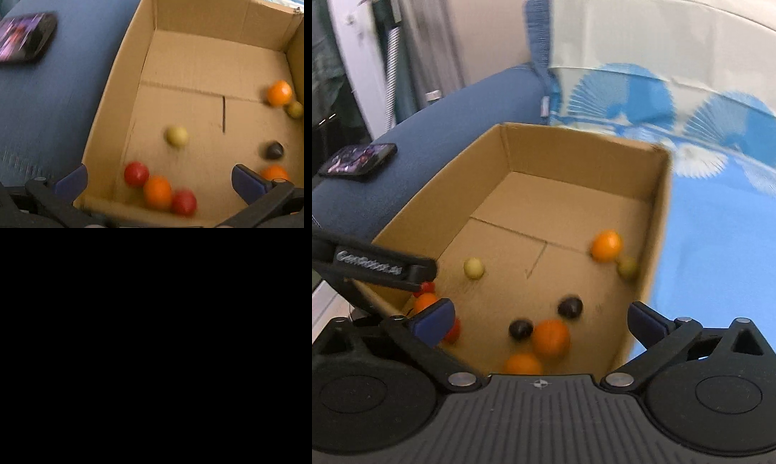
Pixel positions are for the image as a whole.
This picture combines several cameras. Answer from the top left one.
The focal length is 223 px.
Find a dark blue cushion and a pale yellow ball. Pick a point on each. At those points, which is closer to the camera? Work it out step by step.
Dark blue cushion: at (54, 80), depth ≈ 21.0 cm
Pale yellow ball: at (177, 135), depth ≈ 27.7 cm
Comparison: 21.0 < 27.7
Closer to the camera: dark blue cushion
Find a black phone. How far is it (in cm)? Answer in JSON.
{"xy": [10, 41], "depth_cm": 19.4}
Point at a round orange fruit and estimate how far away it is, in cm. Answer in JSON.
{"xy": [279, 92], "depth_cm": 30.6}
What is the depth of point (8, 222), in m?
0.053
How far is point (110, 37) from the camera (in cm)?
28.6
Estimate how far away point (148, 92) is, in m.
0.335
